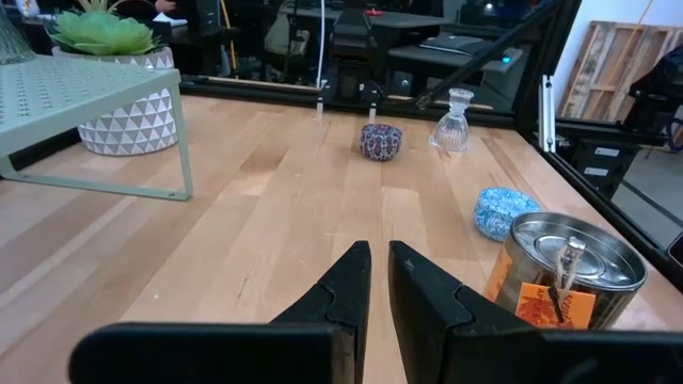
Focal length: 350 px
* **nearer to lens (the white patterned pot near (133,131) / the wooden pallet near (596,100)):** the white patterned pot
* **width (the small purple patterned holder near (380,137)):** 0.057 m
